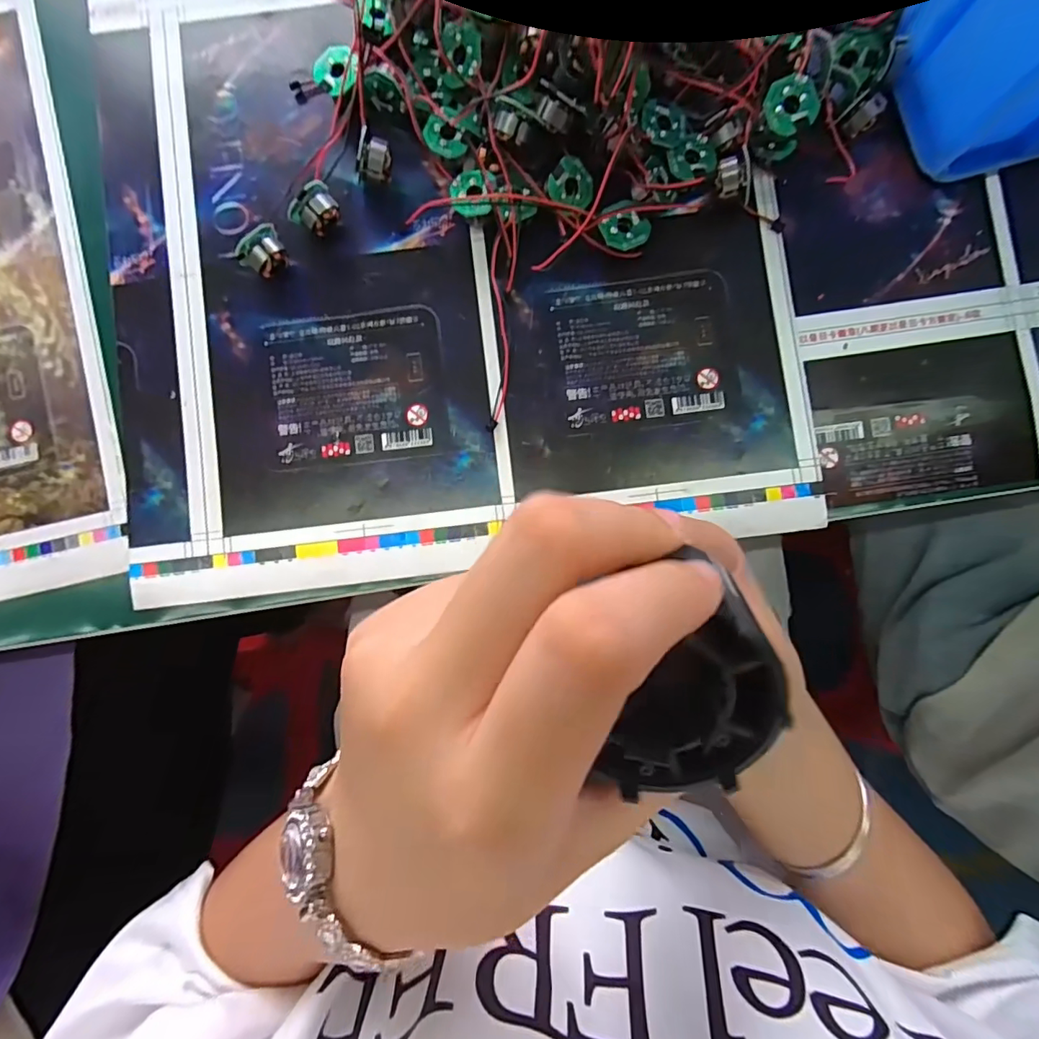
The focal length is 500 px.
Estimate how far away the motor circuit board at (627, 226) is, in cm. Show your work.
Edge pixels: (597, 226), (651, 226)
Physical size: about 2.3 cm
Size in the image = 651 - 597 = 54 px
Distance from the camera = focal length * physical size / size in the image = 500 * 2.3 / 54 = 21.3 cm
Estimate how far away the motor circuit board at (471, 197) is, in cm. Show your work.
Edge pixels: (471, 169), (471, 218)
Physical size: about 2.1 cm
Size in the image = 218 - 169 = 49 px
Distance from the camera = focal length * physical size / size in the image = 500 * 2.1 / 49 = 21.4 cm
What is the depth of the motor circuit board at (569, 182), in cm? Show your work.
Edge pixels: (569, 155), (569, 205)
Physical size: about 2.1 cm
Size in the image = 205 - 155 = 50 px
Distance from the camera = focal length * physical size / size in the image = 500 * 2.1 / 50 = 21.0 cm
